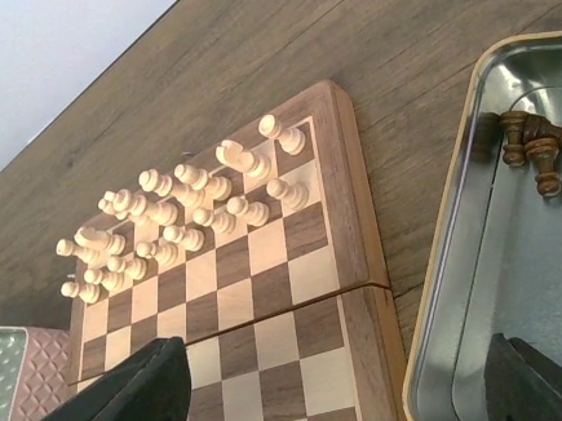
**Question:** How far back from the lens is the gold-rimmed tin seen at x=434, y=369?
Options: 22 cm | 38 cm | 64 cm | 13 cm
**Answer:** 22 cm

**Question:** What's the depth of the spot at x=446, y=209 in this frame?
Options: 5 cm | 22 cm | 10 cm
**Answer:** 22 cm

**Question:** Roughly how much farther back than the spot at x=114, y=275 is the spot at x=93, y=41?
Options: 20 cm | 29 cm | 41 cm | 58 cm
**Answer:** 20 cm

